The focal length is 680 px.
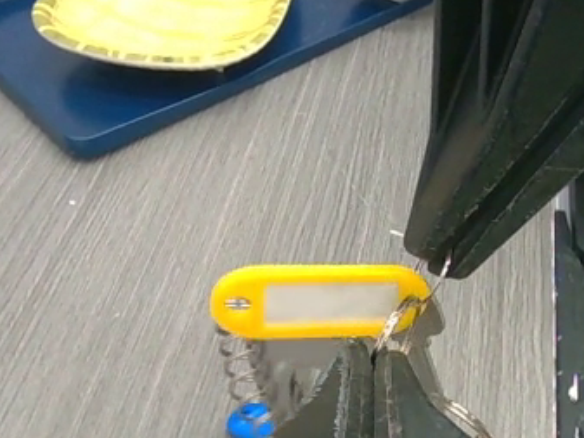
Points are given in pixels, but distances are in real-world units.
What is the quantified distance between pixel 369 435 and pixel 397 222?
323 mm

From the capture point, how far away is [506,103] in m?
0.118

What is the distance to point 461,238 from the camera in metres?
0.142

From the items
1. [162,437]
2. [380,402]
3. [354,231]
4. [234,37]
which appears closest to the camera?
[380,402]

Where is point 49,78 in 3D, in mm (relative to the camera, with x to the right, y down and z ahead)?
(-164, -95, 501)

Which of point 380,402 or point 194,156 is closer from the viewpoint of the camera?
point 380,402

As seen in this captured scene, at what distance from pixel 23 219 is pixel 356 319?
1.026 ft

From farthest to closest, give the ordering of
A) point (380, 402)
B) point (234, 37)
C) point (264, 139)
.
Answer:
point (234, 37), point (264, 139), point (380, 402)

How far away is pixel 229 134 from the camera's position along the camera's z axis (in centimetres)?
46.6

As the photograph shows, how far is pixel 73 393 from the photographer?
0.336 metres

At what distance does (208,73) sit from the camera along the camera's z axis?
1.642ft

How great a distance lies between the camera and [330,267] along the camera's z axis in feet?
0.478

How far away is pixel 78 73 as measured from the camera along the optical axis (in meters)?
0.506

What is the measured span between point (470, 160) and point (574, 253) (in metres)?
0.293

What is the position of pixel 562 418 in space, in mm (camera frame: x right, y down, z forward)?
(134, 99, 317)

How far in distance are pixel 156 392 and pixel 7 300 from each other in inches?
3.96

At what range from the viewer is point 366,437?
0.092 metres

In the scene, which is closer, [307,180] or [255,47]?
[307,180]

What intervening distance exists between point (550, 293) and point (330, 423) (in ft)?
1.009

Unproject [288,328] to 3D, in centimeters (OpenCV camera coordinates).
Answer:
(-0.1, 2.5, 15.4)

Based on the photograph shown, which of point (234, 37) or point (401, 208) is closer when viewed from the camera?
point (401, 208)

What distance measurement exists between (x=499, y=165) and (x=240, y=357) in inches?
9.37

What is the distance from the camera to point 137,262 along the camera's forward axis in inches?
15.41
